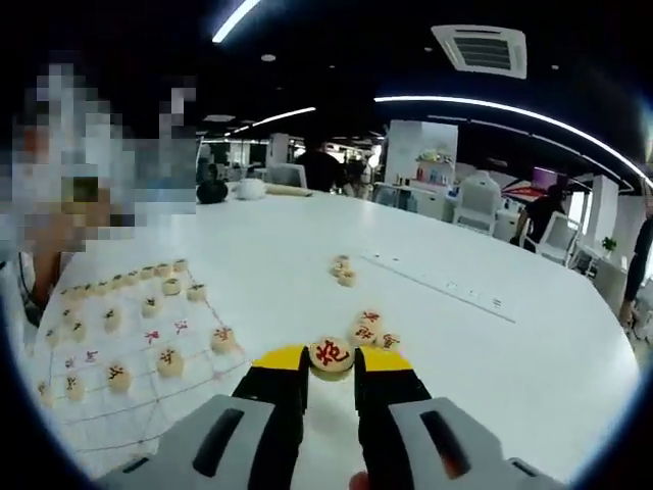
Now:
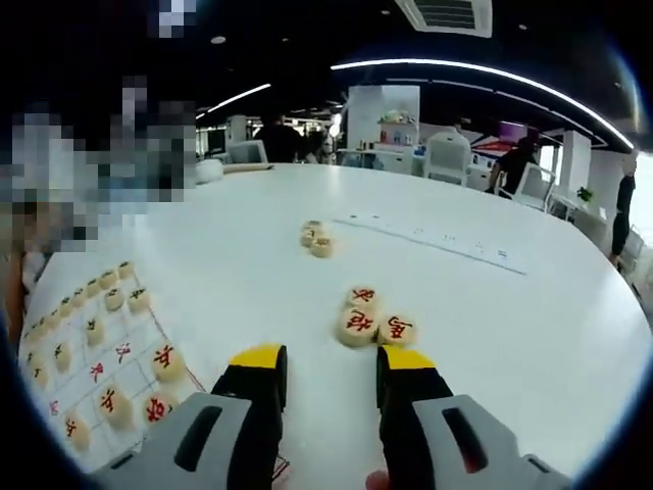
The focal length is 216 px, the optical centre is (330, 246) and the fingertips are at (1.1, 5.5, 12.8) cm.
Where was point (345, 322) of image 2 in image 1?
[354, 332]
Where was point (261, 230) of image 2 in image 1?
[298, 255]
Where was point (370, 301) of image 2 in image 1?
[375, 322]
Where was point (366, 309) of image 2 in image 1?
[370, 327]
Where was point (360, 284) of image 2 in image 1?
[371, 309]
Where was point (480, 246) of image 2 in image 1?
[477, 293]
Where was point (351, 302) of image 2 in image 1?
[361, 320]
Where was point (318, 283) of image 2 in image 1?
[340, 305]
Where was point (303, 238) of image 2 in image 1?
[332, 269]
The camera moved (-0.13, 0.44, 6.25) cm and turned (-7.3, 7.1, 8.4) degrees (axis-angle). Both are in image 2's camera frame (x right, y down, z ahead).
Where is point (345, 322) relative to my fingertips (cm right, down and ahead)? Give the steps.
Same point in image 1: (354, 332)
Lens distortion: too large to triangulate
Depth by eye ≈ 13.5 cm
Right of the camera ≈ 1.0 cm
Down from the camera ≈ 4.9 cm
From the fingertips = (right, down, depth) - fingertips = (1.0, 4.9, 13.5) - (1.1, 5.5, 12.8) = (-0.1, -0.6, 0.7) cm
Between the fingers? maybe
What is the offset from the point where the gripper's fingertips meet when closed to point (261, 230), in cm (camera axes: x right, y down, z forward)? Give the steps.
Same point in image 1: (298, 255)
Lens distortion: too large to triangulate
Depth by eye ≈ 29.0 cm
Right of the camera ≈ -9.6 cm
Down from the camera ≈ -2.3 cm
From the fingertips = (right, down, depth) - fingertips = (-9.6, -2.3, 29.0) - (1.1, 5.5, 12.8) = (-10.7, -7.8, 16.2) cm
Between the fingers? no
